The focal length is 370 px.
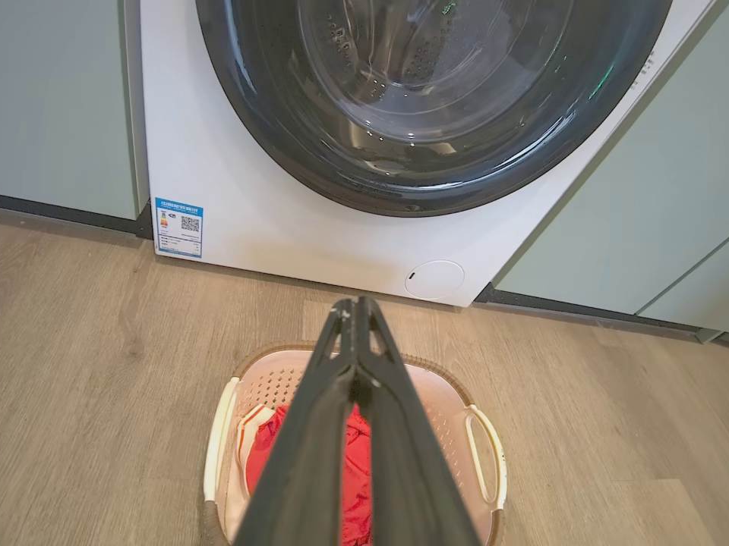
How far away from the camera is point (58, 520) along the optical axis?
374 millimetres

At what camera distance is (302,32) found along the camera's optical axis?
0.392m

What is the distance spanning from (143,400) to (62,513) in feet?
0.456

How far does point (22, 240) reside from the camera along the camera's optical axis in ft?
1.901

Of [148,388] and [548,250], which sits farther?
[548,250]

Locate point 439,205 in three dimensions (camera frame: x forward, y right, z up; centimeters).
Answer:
(51.8, 10.5, 9.4)

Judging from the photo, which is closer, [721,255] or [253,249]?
[253,249]

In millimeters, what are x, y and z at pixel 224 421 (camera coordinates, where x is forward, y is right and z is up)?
(339, -126, -134)

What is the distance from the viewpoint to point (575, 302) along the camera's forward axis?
0.822 metres

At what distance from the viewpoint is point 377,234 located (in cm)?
60.3

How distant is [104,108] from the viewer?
1.437 ft

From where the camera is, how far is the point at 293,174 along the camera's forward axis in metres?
0.476

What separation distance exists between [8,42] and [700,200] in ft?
3.385

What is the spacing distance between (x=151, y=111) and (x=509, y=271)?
2.086 feet

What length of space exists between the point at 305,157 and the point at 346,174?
56 mm

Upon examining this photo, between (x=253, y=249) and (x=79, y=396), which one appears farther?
(x=253, y=249)

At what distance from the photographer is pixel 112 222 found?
57.6 centimetres

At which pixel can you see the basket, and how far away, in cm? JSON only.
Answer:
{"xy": [481, 448], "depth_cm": 43.3}
